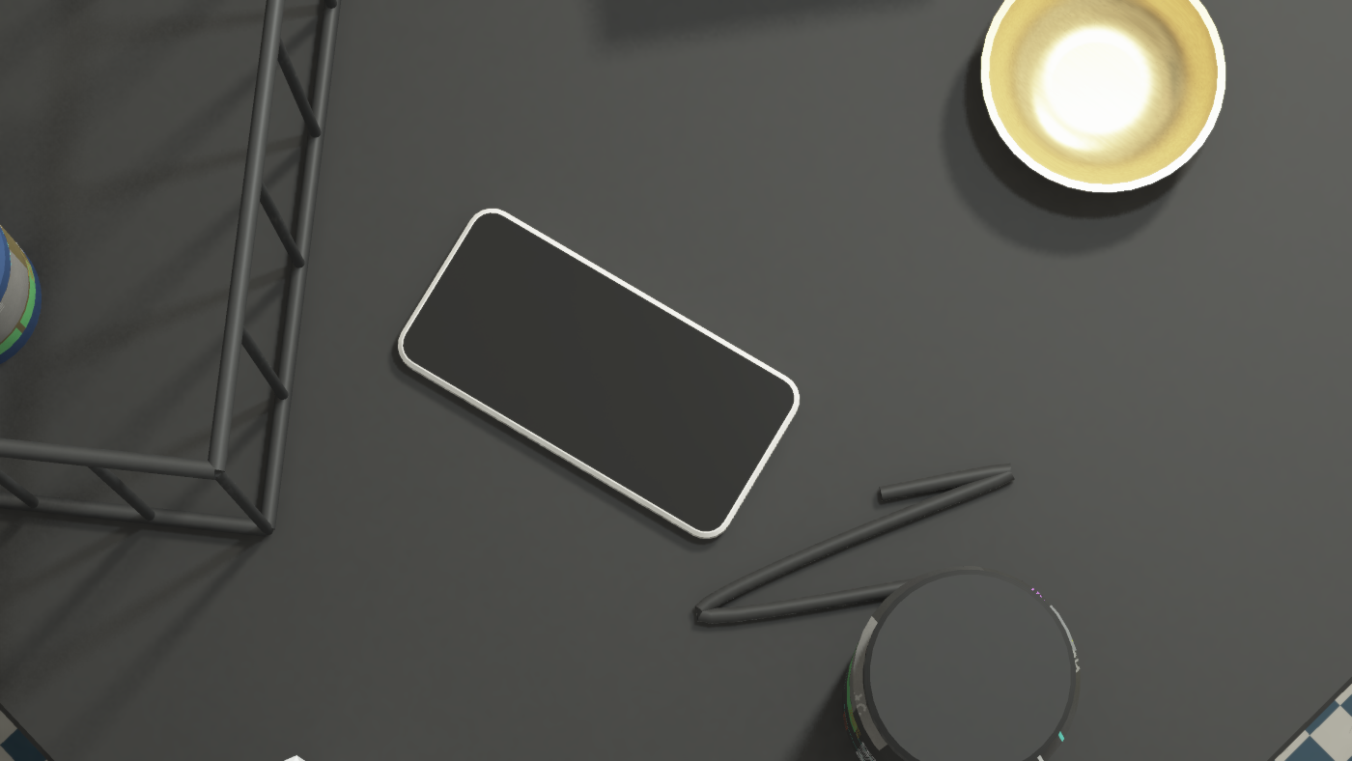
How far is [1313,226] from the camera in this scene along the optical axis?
1570mm

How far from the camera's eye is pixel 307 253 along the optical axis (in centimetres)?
156.5

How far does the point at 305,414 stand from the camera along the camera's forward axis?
1.56 m

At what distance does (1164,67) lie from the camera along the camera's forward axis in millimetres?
1575

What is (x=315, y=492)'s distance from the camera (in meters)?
1.56

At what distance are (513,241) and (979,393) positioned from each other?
0.623 ft

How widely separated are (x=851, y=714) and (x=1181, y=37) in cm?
30.4

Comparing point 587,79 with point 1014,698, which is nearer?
point 1014,698

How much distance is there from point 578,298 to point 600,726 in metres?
0.17

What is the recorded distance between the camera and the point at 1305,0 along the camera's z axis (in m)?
1.58

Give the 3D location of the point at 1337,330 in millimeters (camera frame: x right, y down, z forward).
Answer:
(257, -19, 1564)

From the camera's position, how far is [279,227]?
1483mm

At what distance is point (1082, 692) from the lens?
1.54 metres

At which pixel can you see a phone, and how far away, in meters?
(599, 373), 1.555 meters

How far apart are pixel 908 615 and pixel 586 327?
0.695 ft

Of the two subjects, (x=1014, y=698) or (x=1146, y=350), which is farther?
(x=1146, y=350)

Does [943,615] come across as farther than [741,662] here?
No

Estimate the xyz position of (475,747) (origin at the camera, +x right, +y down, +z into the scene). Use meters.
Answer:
(-0.077, 0.140, 1.541)
